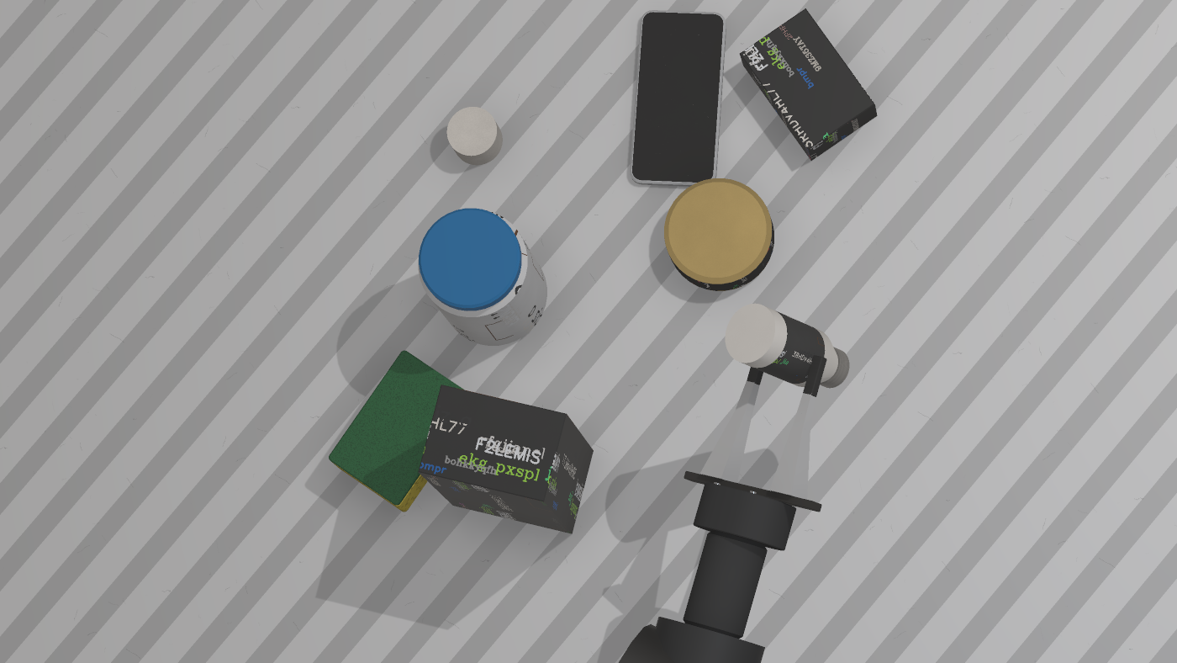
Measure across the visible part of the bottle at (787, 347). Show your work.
Real span ≈ 4.3 cm
Opposite edges: (776, 376), (799, 321)
Span in pixels = √((799 − 776)² + (376 − 321)²) = 60 px
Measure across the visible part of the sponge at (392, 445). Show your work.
Real span ≈ 10.5 cm
Opposite edges: (365, 486), (441, 375)
Span in pixels = √((441 − 365)² + (486 − 375)²) = 135 px
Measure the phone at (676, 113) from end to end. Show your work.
Real span ≈ 14.3 cm
Opposite edges: (672, 185), (684, 11)
Span in pixels = √((684 − 672)² + (185 − 11)²) = 174 px
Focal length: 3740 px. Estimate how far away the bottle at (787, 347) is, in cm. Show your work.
Distance from the camera = focal length × real span ÷ span in pixels = 3740 × 4.3 ÷ 60 = 268.0 cm
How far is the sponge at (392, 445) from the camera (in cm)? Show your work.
Distance from the camera = focal length × real span ÷ span in pixels = 3740 × 10.5 ÷ 135 = 290.9 cm
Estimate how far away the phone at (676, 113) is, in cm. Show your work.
Distance from the camera = focal length × real span ÷ span in pixels = 3740 × 14.3 ÷ 174 = 307.4 cm
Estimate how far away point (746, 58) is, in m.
2.948
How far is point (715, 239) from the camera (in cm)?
292.4
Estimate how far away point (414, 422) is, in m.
2.919
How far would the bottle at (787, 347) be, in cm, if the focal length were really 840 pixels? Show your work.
Distance from the camera = focal length × real span ÷ span in pixels = 840 × 4.3 ÷ 60 = 60.2 cm
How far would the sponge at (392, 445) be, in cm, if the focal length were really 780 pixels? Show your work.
Distance from the camera = focal length × real span ÷ span in pixels = 780 × 10.5 ÷ 135 = 60.7 cm
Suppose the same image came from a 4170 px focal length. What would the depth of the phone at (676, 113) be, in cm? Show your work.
Distance from the camera = focal length × real span ÷ span in pixels = 4170 × 14.3 ÷ 174 = 342.7 cm
